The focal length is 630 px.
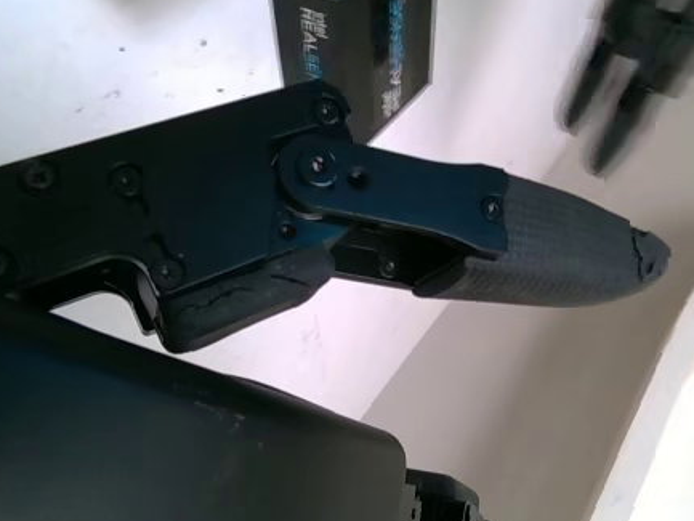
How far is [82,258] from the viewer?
7.7 centimetres

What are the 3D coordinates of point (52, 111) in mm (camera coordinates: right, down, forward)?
(-112, -57, 243)

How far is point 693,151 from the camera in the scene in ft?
3.633

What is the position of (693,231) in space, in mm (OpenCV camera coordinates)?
(553, -46, 990)

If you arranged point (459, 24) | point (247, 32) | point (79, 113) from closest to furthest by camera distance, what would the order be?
point (79, 113)
point (247, 32)
point (459, 24)

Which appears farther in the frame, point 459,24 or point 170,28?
point 459,24

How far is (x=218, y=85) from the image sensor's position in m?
0.313

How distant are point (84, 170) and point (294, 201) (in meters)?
0.027

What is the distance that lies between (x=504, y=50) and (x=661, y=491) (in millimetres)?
537

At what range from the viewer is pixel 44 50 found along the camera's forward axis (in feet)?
0.752

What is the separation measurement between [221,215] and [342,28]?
0.242 meters

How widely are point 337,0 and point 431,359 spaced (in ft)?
1.823

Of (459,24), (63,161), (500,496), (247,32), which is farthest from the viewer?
(500,496)

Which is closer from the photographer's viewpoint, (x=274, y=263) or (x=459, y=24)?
(x=274, y=263)

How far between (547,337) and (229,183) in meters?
0.797

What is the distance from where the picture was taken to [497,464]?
713 millimetres

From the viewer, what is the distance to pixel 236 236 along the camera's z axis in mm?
86

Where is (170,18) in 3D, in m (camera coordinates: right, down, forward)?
(-0.075, -0.102, 0.270)

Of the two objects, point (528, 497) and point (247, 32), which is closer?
point (247, 32)

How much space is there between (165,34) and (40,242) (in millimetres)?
221

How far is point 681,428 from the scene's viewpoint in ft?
2.553

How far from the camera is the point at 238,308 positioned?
8.7 cm

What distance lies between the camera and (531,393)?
771mm
